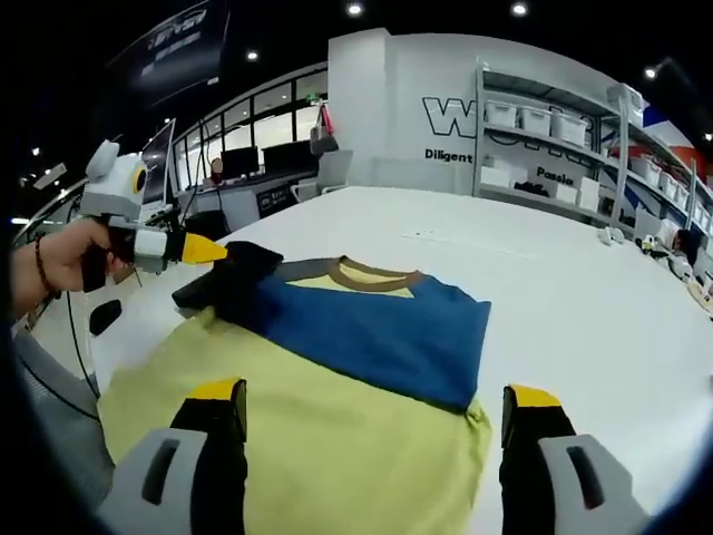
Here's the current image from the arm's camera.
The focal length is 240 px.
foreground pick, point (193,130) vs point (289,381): point (289,381)
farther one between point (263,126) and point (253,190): point (263,126)
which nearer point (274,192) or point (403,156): point (274,192)
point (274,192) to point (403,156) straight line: 1.4 meters
